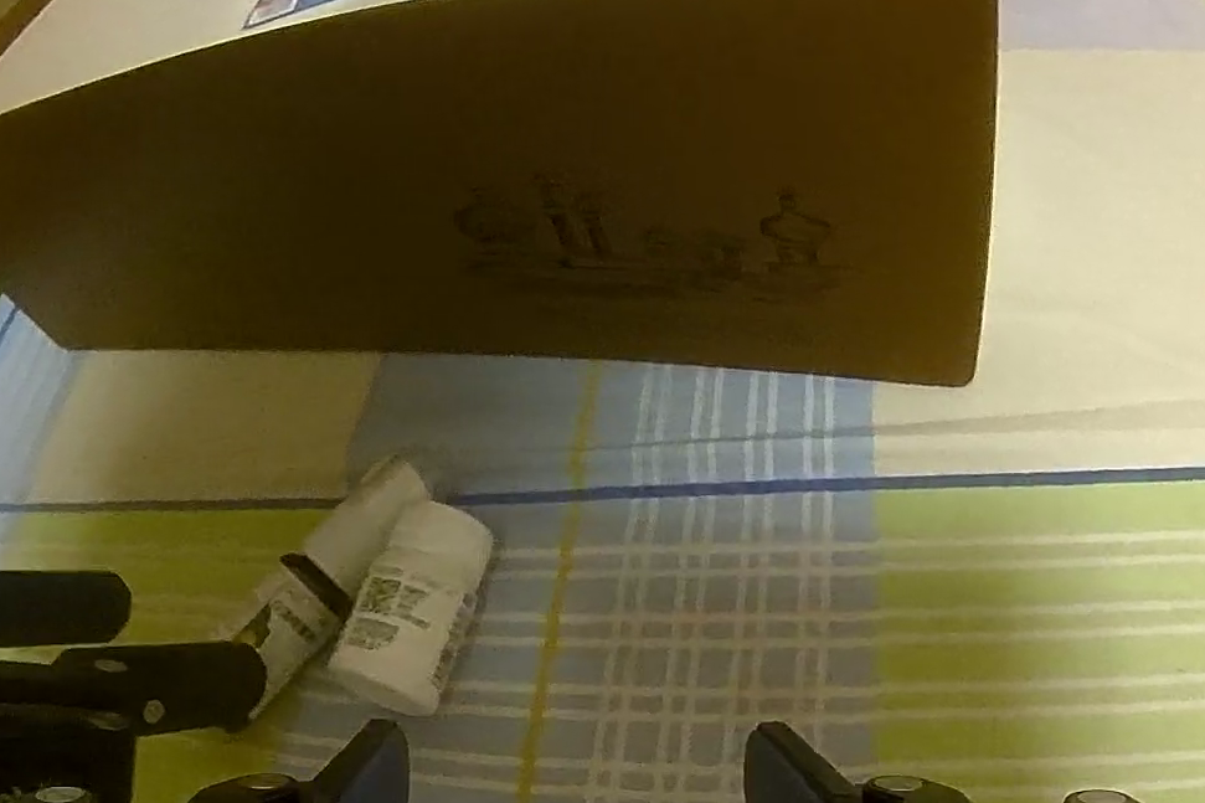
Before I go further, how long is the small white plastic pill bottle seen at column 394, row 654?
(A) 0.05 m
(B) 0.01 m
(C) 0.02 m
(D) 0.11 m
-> (A) 0.05 m
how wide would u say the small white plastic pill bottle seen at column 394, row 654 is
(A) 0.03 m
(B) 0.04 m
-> (A) 0.03 m
